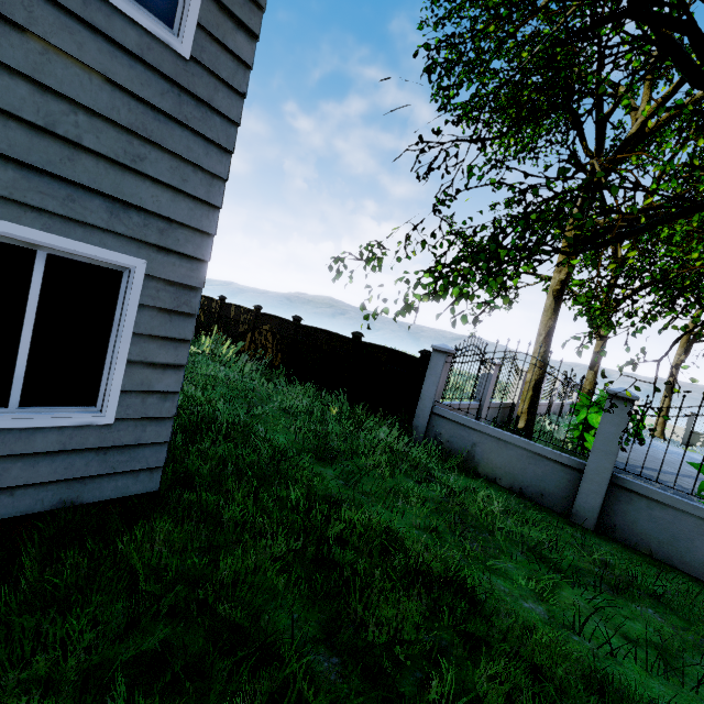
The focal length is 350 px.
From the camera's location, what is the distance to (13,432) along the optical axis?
8.30ft

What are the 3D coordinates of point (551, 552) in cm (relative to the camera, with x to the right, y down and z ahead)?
(261, 262, 460)

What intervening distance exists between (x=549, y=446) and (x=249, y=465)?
10771mm

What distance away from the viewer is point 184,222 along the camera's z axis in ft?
9.91

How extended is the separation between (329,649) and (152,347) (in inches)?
107

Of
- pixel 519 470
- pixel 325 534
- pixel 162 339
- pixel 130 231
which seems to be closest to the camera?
pixel 130 231

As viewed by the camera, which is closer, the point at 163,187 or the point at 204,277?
the point at 163,187

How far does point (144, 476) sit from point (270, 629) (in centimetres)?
178

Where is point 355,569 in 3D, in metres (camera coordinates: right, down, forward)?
(0.04, 2.06, 3.34)

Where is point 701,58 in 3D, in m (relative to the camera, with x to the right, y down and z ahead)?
(1.46, -1.23, 1.47)

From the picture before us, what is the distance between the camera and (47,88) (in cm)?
226

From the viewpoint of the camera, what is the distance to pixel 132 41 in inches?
98.3

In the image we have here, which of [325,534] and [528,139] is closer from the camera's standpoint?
[325,534]

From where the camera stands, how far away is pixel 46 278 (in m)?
2.50

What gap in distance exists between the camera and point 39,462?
8.79 ft

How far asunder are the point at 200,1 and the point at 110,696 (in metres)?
4.64

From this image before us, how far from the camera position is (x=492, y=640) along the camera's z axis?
2.87 m

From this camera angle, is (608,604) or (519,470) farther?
(519,470)

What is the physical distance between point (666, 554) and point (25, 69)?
876 cm

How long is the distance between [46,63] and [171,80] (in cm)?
78

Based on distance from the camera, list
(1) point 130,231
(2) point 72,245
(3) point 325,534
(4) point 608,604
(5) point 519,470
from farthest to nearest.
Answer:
(5) point 519,470
(4) point 608,604
(3) point 325,534
(1) point 130,231
(2) point 72,245

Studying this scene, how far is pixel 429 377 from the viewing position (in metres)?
7.96

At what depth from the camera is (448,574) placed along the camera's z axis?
11.4ft
